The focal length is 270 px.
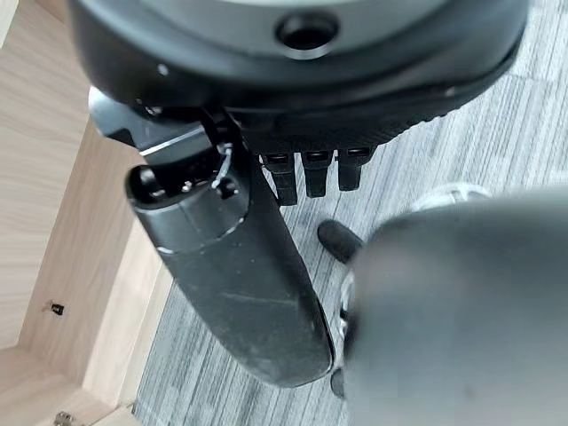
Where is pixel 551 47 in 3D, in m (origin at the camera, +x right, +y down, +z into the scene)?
(0.544, -0.352, 0.533)

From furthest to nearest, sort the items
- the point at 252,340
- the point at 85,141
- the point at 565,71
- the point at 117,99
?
the point at 85,141, the point at 565,71, the point at 252,340, the point at 117,99

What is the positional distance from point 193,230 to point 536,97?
2.451 feet

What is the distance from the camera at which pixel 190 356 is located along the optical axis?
64.6 cm

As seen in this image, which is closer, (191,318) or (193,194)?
(193,194)

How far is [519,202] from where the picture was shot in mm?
95

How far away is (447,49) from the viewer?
0.045 m

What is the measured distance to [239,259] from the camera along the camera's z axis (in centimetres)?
7.1

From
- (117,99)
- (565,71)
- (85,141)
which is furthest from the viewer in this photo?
(85,141)

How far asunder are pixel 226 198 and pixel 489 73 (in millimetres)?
59

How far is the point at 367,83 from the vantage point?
4.8cm

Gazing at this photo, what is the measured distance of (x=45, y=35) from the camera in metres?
0.520

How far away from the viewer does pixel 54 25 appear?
0.528 metres

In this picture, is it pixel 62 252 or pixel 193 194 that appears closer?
pixel 193 194

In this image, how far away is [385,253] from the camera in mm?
87

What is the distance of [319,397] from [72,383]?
56.5cm

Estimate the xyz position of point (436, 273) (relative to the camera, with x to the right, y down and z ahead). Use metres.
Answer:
(0.039, 0.013, 0.069)

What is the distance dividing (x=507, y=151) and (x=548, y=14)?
1.009 ft

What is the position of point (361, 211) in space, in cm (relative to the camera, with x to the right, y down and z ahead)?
(17.1, -2.1, 58.8)

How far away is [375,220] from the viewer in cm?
57.9

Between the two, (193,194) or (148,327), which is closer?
(193,194)

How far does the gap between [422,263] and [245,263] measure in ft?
0.159

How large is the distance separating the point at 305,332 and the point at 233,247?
42mm
